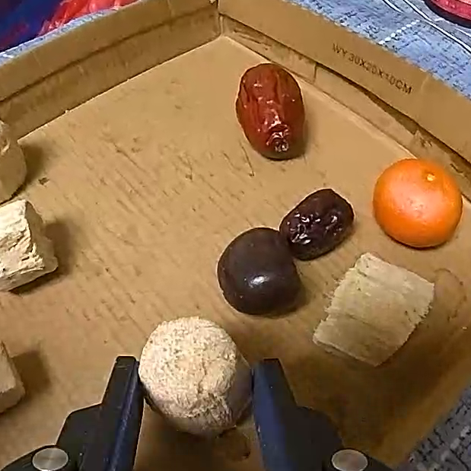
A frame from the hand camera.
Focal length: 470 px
**Nudging the cardboard tray at (428, 119) so it sits nearer the image's vertical centre line means moving it which way, right or left?**
Left

**A laser rangefinder at the camera fires one pulse that strikes both the red date and the round pale cake. Does the reflection off the red date come back later?**
Yes

**If the centre marker had to be moved to sit on the cardboard tray at (428, 119), should the marker go left or right?**
Right

**If things can only be pushed leftward in the camera's view, which of the red date or the round pale cake should be pushed to widen the gap between them?**
The round pale cake

**Between the claim that the red date is further left than the round pale cake and the claim that the round pale cake is further left than the red date, which is mistaken, the second claim or the first claim?**
The first claim

